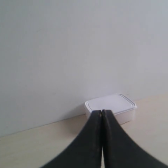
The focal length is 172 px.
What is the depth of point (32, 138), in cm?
59.9
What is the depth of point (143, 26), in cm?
67.3
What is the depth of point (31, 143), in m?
0.58
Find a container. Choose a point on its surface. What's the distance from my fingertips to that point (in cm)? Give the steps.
Where the fingertips would meet: pixel (102, 122), depth: about 12.0 cm
Container: pixel (113, 106), depth: about 66.1 cm
Forward = object depth - fingertip depth = 66.1 - 12.0 = 54.1 cm
Right of the fingertips: about 4.8 cm
Down from the fingertips: about 8.1 cm
Straight-line distance = sqrt(forward^2 + right^2 + down^2) = sqrt(54.1^2 + 4.8^2 + 8.1^2) = 54.9 cm
